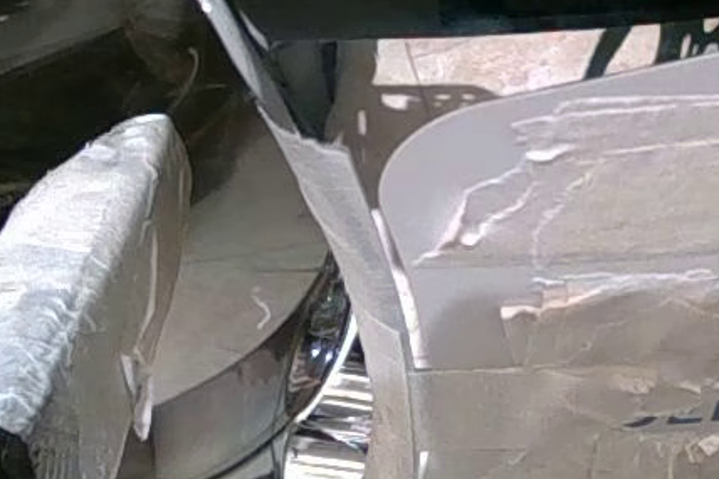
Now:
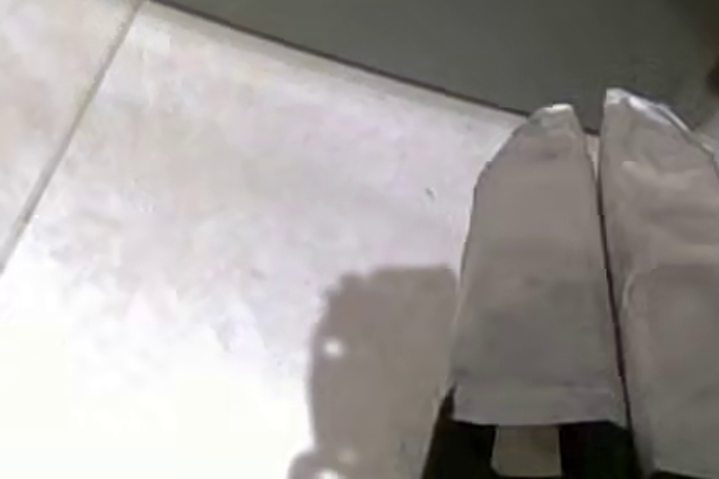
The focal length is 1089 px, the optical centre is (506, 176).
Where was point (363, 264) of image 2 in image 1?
out of view
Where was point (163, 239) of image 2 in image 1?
out of view
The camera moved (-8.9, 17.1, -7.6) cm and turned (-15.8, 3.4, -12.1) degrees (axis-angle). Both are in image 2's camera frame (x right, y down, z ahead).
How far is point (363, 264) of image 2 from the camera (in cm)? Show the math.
Same point in image 1: out of view, so can't triangulate
Depth by eye ≈ 69.8 cm
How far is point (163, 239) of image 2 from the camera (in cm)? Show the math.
Same point in image 1: out of view, so can't triangulate
Depth by eye ≈ 68.2 cm
